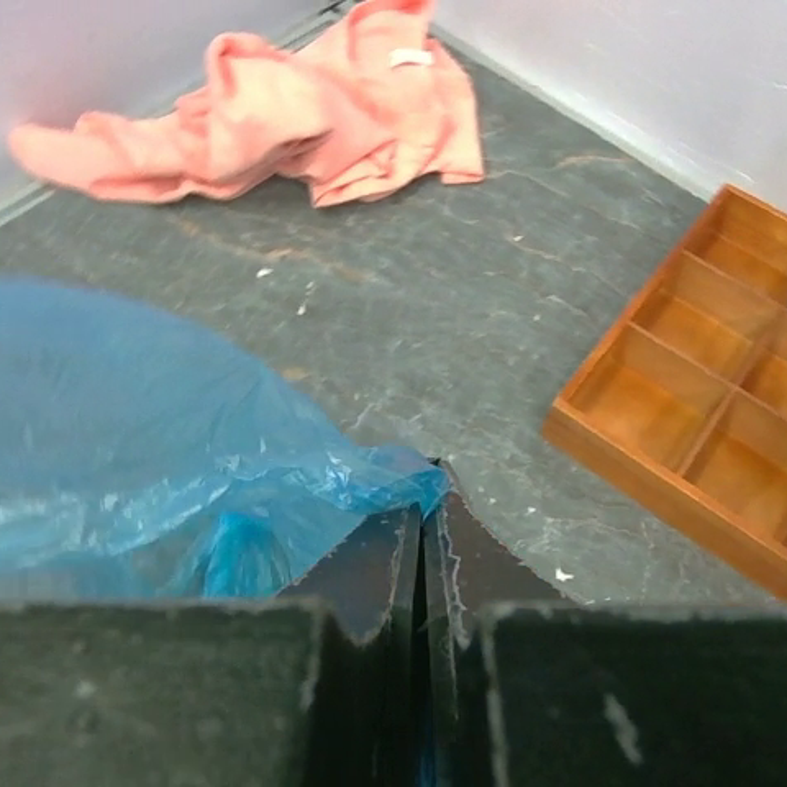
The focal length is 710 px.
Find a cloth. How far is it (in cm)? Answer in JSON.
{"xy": [345, 113], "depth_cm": 54.8}
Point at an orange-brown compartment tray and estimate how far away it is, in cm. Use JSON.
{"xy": [727, 410], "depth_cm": 47.9}
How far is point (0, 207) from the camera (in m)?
0.570
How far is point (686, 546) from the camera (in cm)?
45.9
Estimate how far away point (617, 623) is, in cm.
3.3
